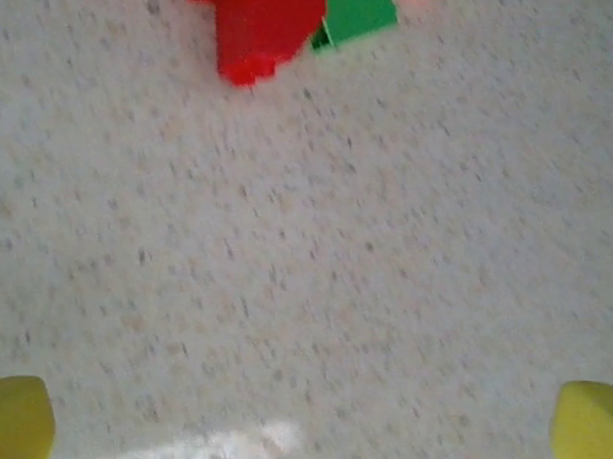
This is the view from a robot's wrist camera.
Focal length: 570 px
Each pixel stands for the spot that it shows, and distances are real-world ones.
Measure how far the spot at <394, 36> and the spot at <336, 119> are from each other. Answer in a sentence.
distance from the spot at <394, 36> to the spot at <336, 119> is roughly 2.1 inches
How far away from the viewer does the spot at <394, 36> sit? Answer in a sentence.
Looking through the camera, the spot at <394, 36> is about 10.4 inches away.
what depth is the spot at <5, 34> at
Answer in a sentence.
The camera sees the spot at <5, 34> at a depth of 7.1 inches.
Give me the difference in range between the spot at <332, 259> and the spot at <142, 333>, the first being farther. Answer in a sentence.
Compared with the spot at <142, 333>, the spot at <332, 259> is farther from the lens by 1.7 inches.
